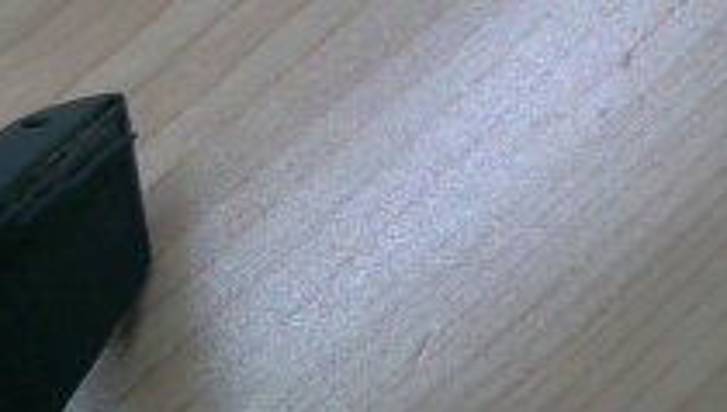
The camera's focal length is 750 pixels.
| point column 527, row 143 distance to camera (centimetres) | 10.2 |
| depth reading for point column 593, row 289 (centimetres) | 9.6 |
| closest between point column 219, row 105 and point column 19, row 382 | point column 19, row 382 |
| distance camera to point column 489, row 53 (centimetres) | 10.7 |
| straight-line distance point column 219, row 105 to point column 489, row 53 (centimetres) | 3.9 |
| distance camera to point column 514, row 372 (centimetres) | 9.4 |
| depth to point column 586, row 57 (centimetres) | 10.6 |
